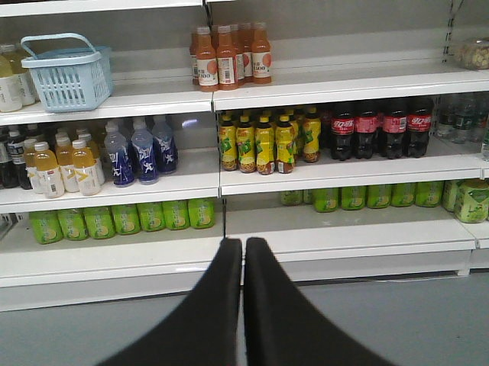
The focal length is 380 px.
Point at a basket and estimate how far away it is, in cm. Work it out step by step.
Pixel: (72, 85)
Edges: (31, 75), (110, 69)
Apparent span = sqrt((110 - 31)^2 + (75 - 69)^2) = 79 px
Physical span ≈ 24.1 cm
Depth = focal length * physical span / apparent span = 380 * 24.1 / 79 = 115.9 cm
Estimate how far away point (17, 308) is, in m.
1.359
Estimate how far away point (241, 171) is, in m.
1.361
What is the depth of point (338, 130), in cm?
135.2
